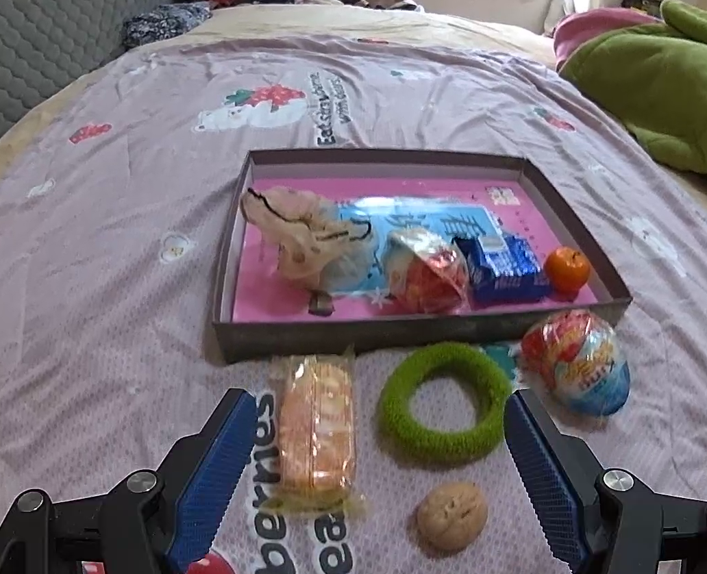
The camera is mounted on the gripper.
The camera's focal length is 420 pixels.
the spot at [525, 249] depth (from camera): 310 millimeters
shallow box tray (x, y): [411, 334]
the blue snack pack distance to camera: 295 millimeters
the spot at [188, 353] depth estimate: 257 millimeters
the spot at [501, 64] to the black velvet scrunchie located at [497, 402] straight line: no black velvet scrunchie visible
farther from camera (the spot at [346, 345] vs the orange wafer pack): the spot at [346, 345]
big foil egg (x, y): [586, 371]
